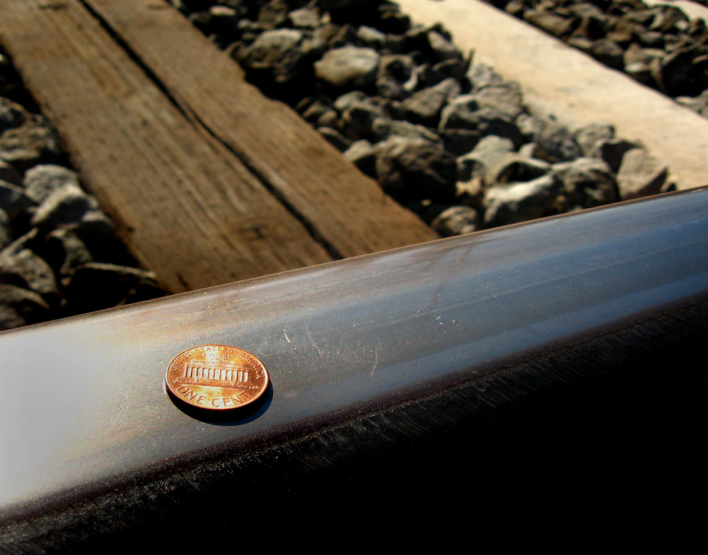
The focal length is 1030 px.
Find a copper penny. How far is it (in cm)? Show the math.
Location: (216, 377)
Opposite edges: (165, 374), (268, 379)
Apparent size = √((268 − 165)² + (379 − 374)²) = 103 px
Physical size ≈ 1.9 cm
Distance from the camera = focal length × physical size / apparent size = 1030 × 1.9 / 103 = 19.0 cm
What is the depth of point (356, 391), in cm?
19.1
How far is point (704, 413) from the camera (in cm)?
21.9
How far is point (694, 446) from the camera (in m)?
0.22
